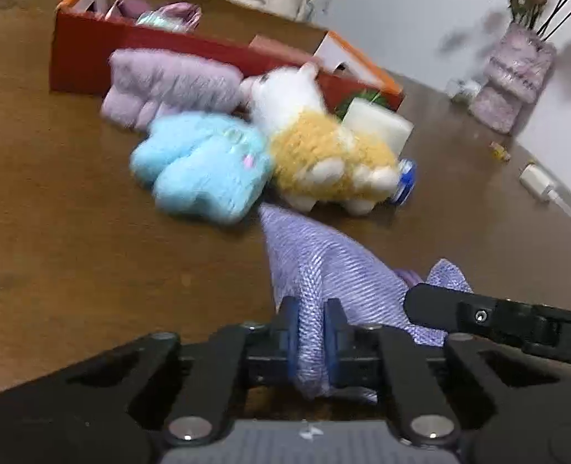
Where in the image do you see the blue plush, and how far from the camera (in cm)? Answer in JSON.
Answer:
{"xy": [204, 171], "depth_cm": 22.8}

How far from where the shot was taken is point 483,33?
3.061ft

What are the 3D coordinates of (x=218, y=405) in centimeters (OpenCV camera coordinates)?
(-1.2, 3.1, 6.9)

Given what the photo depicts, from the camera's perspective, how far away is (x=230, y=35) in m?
0.499

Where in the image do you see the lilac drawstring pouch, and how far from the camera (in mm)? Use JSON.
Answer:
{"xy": [315, 257], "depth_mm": 168}

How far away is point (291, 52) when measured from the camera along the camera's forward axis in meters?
0.499

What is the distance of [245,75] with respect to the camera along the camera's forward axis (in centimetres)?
31.9

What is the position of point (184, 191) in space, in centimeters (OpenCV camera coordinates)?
(-5.6, -2.2, 22.2)

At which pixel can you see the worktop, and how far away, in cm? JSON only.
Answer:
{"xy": [10, 224], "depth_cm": 18.0}

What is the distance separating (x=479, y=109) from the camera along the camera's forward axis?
2.655ft

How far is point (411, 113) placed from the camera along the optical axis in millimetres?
601

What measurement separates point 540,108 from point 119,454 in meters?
0.981

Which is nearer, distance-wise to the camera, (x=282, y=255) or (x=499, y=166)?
(x=282, y=255)

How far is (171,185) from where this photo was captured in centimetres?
22.2

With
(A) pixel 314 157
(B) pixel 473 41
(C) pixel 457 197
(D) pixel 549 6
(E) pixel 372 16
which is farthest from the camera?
(E) pixel 372 16

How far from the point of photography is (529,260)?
1.197 feet

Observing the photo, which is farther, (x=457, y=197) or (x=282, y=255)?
(x=457, y=197)

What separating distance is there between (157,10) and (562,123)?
0.802 metres

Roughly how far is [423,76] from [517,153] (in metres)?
0.549

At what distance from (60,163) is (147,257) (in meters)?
0.093
